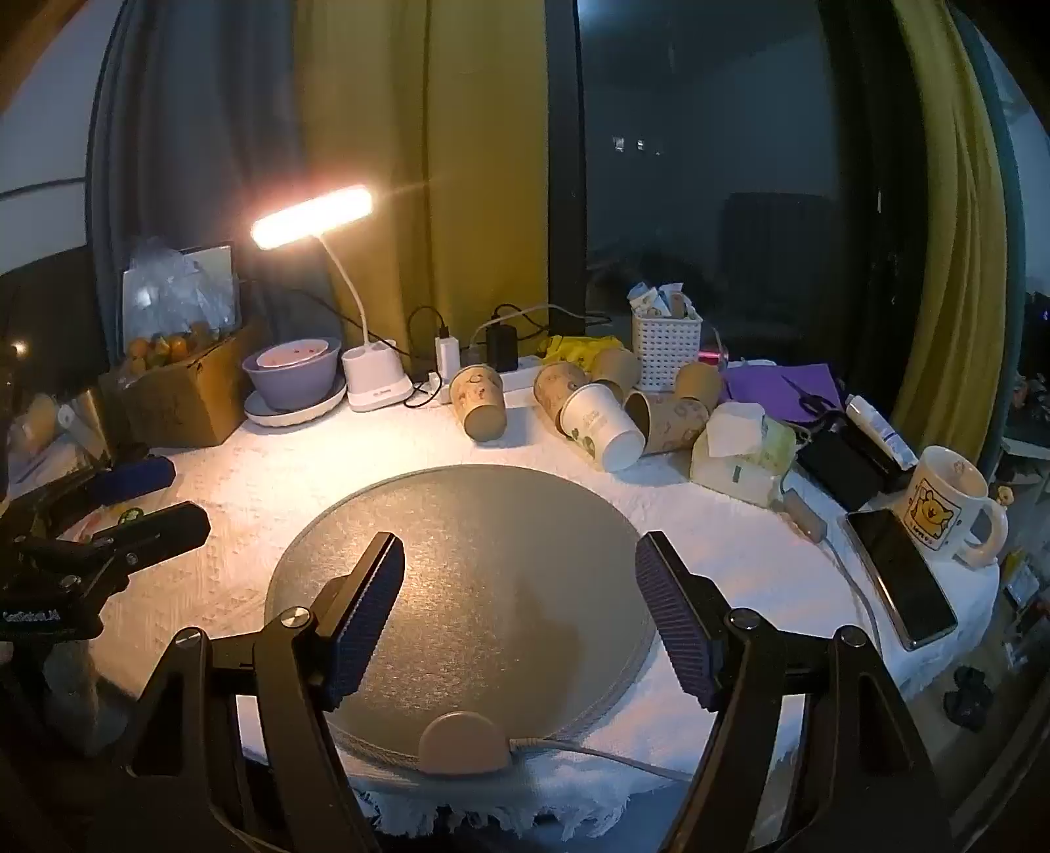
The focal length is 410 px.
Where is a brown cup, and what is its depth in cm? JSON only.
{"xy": [476, 389], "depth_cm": 48.7}
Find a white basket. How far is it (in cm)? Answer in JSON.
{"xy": [665, 342], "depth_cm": 56.1}
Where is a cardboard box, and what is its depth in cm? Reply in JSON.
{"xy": [188, 404], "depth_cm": 43.4}
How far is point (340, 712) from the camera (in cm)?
19.0
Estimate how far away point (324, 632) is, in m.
0.069
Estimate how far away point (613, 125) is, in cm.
54.6
